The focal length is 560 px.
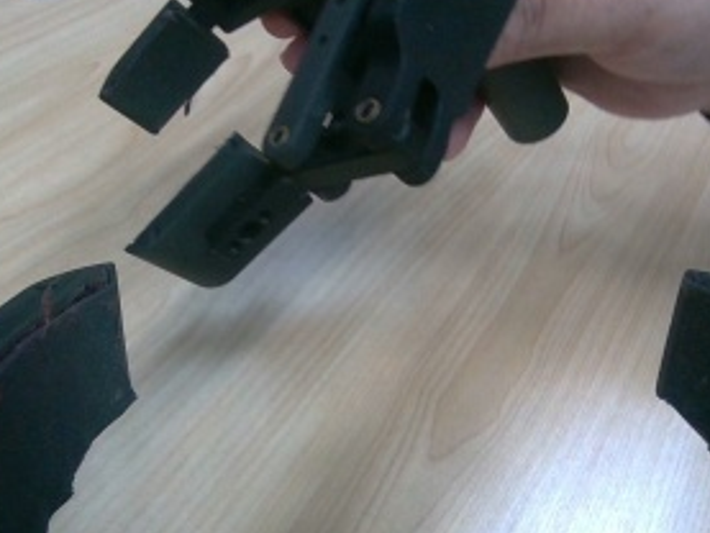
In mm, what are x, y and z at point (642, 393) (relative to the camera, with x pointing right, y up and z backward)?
(121, -54, -236)

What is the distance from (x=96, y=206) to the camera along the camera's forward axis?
0.879 feet

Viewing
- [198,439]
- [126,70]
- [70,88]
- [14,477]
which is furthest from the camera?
[70,88]

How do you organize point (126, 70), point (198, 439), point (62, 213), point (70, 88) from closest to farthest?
point (126, 70), point (198, 439), point (62, 213), point (70, 88)

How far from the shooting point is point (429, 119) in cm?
11.5

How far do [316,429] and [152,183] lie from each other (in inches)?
5.99

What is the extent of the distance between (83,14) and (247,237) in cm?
32.1

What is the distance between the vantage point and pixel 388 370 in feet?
0.758

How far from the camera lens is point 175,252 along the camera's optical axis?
128mm

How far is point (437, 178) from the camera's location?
0.984 ft

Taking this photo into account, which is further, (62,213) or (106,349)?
(62,213)

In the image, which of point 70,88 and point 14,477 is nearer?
point 14,477

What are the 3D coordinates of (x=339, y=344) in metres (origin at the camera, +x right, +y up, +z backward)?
(-0.007, -0.033, -0.236)

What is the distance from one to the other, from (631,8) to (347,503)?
0.176 m

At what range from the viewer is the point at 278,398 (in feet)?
0.720

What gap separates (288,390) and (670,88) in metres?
0.169

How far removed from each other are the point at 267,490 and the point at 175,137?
0.195 meters

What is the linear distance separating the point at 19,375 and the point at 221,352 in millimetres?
168

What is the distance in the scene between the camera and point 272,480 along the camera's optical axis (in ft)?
0.658

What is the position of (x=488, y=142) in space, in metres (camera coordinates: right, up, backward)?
(0.076, 0.071, -0.322)

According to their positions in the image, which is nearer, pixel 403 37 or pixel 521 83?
pixel 403 37

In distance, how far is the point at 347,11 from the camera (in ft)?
0.387

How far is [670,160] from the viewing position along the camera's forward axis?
327mm
